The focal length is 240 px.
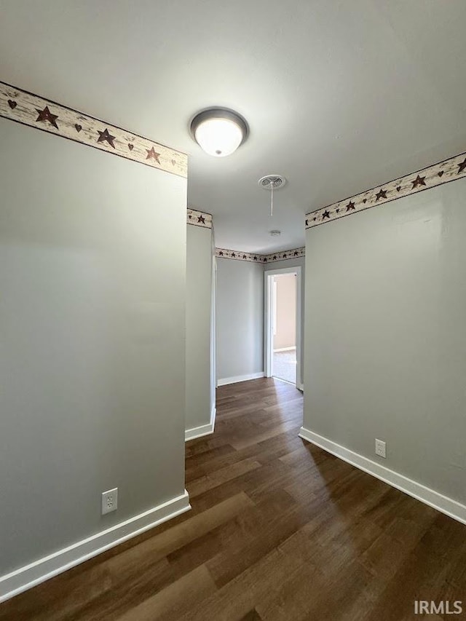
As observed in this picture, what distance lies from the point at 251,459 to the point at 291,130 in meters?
2.58

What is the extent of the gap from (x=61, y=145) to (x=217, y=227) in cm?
200

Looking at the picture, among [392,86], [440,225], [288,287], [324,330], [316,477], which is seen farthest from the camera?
[288,287]

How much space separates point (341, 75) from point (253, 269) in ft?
12.2

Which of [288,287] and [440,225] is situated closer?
[440,225]

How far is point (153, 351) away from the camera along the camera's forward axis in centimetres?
152

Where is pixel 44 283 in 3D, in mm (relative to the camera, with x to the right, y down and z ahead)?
(-955, -136, 1192)

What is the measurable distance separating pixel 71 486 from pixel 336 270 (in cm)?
254

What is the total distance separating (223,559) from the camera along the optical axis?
130cm

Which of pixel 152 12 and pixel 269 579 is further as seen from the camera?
pixel 269 579

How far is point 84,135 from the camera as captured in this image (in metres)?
1.29

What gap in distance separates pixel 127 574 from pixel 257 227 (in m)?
3.19

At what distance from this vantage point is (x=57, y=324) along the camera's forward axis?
4.02ft

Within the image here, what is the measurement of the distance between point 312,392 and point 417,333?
1173 mm

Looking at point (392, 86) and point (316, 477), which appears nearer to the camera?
point (392, 86)

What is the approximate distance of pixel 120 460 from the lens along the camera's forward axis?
1407mm

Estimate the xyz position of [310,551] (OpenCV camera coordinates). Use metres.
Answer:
(0.45, 1.39, 1.36)

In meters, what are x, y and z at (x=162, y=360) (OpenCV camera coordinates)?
(-0.46, 0.33, 1.55)

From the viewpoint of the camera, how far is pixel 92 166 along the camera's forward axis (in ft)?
4.31

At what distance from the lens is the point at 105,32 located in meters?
0.88

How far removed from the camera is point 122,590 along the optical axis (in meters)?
1.16

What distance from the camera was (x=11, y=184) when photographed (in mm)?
1122

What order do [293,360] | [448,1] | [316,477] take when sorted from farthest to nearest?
[293,360]
[316,477]
[448,1]
